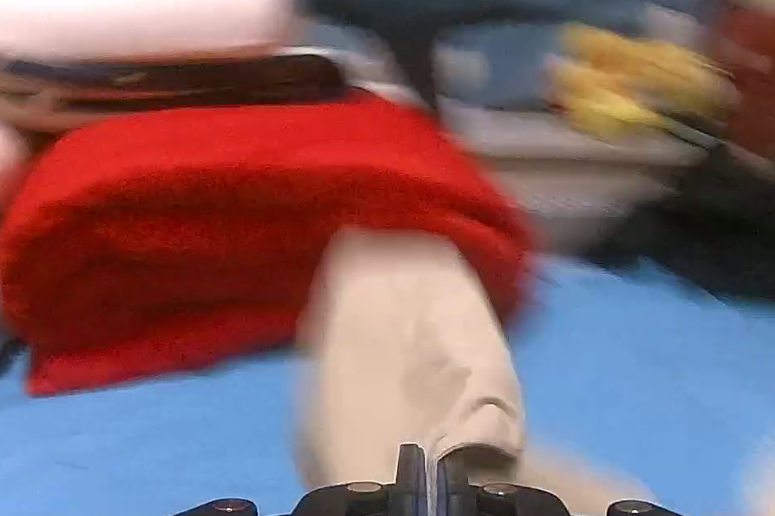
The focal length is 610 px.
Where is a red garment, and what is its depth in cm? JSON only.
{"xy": [160, 242], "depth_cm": 50.6}
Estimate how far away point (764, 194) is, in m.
0.874
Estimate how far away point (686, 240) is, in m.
0.896
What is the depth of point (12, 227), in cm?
46.8
